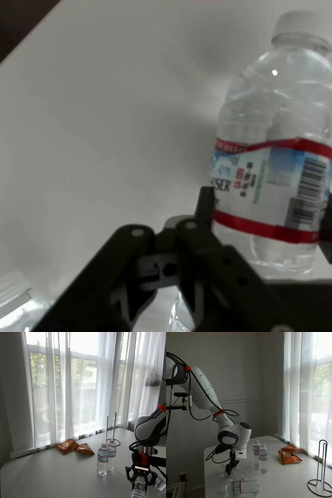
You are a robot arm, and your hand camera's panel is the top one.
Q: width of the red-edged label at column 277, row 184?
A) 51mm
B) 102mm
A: A
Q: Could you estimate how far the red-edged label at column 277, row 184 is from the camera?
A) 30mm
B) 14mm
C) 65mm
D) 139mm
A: D
